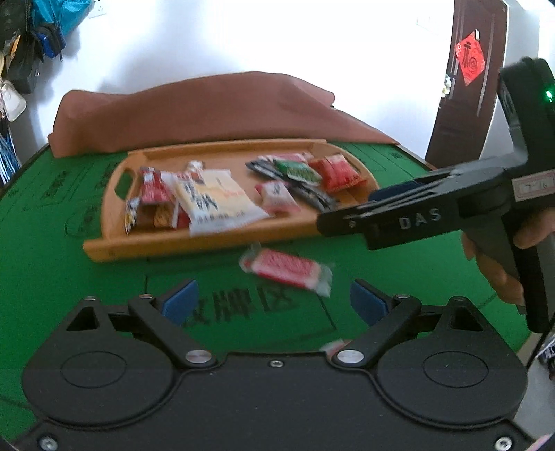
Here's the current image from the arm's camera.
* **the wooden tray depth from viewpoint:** 43.9 cm
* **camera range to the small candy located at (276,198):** 30.0 cm
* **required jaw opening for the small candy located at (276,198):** 3.5 cm
